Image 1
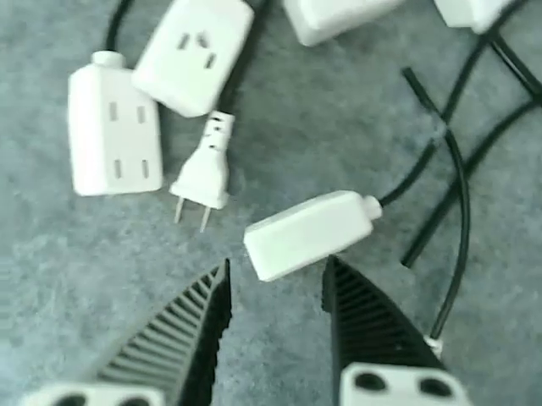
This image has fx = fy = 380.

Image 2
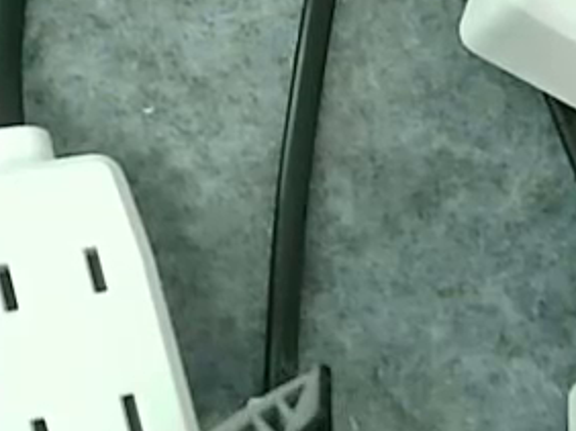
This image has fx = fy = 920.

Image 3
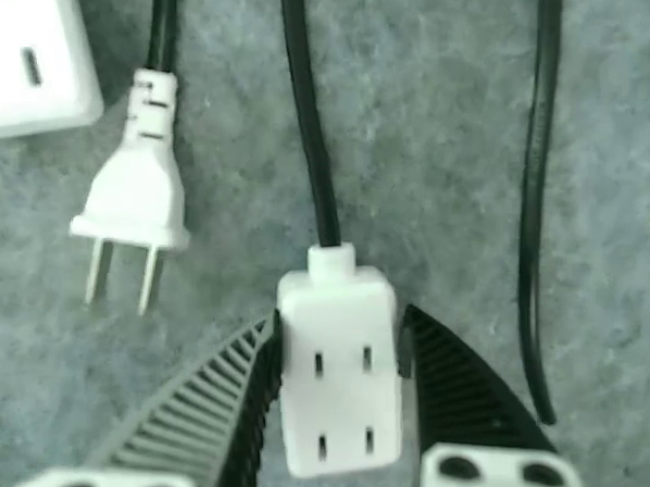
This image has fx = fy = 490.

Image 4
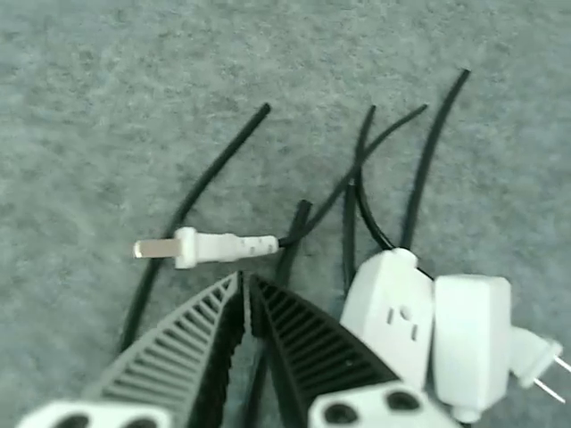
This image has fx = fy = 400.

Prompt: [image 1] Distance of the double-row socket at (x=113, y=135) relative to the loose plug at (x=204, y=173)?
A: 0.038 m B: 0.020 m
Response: A

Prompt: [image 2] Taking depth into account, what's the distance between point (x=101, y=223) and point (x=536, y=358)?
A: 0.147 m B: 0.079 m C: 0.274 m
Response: B

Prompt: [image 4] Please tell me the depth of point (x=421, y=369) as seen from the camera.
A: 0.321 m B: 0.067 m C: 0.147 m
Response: C

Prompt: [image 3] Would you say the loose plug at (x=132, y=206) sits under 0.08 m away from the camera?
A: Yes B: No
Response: B

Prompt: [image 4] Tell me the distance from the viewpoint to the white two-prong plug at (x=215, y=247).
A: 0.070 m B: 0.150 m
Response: B

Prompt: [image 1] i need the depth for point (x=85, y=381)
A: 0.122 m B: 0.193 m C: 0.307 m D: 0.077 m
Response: D

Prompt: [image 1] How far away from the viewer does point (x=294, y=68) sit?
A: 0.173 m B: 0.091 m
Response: A

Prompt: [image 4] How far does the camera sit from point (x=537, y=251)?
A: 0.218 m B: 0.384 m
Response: A

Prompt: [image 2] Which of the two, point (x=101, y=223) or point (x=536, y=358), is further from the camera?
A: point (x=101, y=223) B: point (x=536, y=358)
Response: B

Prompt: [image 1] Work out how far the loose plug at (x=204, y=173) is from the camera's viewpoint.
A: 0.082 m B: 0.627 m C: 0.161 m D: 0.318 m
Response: C

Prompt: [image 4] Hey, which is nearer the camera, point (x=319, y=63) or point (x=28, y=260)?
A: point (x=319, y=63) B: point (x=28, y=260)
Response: B

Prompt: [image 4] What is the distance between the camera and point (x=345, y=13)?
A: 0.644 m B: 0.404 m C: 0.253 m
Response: C

